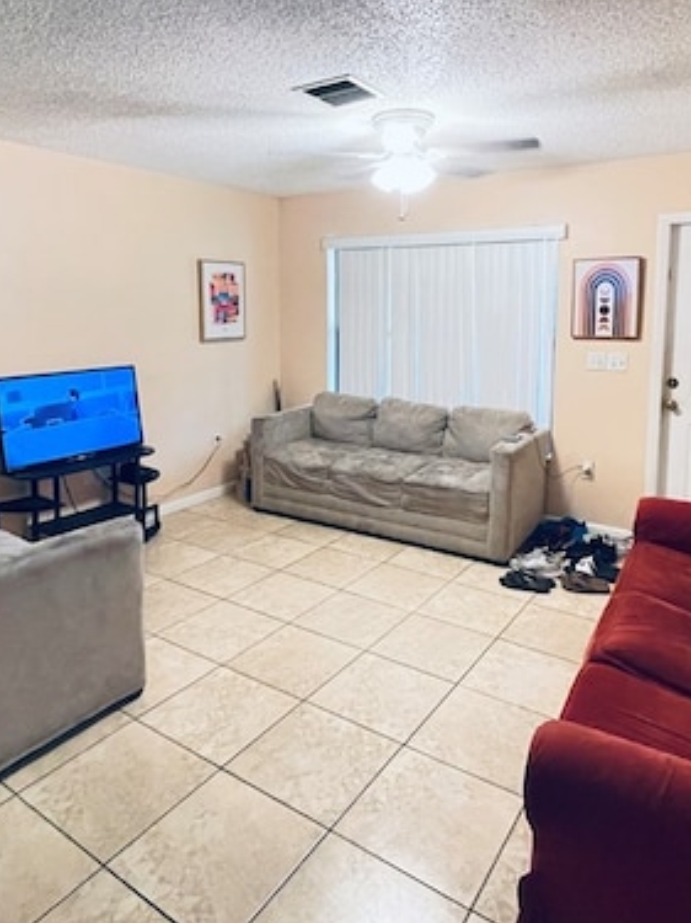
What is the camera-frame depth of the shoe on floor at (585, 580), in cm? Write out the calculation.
Edges: (559, 579), (611, 587)
Real size parallel to the image plane ≈ 28.2 cm
Size in the image = √((611 - 559)² + (587 - 579)²) = 53 px
Focal length ≈ 640 px
Distance = focal length · real size / size in the image = 640 · 28.2 / 53 = 340.5 cm
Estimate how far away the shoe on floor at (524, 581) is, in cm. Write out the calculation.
Edges: (499, 577), (555, 585)
Real size parallel to the image plane ≈ 30.7 cm
Size in the image = √((555 - 499)² + (585 - 577)²) = 57 px
Distance = focal length · real size / size in the image = 640 · 30.7 / 57 = 344.7 cm
